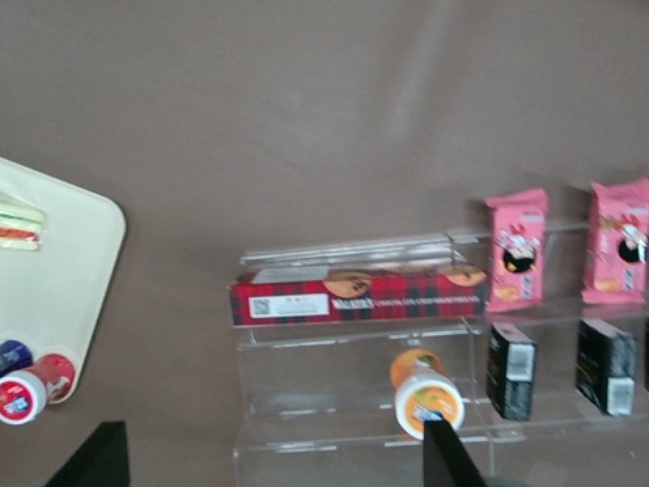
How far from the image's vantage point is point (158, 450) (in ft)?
2.01

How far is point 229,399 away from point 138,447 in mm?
134

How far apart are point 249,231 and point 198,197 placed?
0.07m

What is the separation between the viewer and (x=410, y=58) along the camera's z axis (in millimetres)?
553

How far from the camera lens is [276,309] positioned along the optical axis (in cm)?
47.6

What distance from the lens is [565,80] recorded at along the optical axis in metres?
0.55

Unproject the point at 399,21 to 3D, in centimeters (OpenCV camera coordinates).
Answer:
(8.1, -24.0, 55.0)

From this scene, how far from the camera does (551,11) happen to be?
1.782ft

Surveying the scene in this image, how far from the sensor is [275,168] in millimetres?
571

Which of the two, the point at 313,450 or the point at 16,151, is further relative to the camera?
the point at 16,151

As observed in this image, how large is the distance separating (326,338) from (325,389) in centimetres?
6.3

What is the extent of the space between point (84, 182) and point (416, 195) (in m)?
0.38

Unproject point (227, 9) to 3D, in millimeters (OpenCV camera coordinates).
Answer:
(-108, -258, 555)

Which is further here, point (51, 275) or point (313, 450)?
point (51, 275)

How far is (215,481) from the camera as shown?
0.61 meters

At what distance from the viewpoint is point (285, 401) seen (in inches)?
23.28

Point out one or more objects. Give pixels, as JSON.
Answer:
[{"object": "acrylic shelf", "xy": [334, 448]}]

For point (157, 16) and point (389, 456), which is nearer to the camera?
point (389, 456)
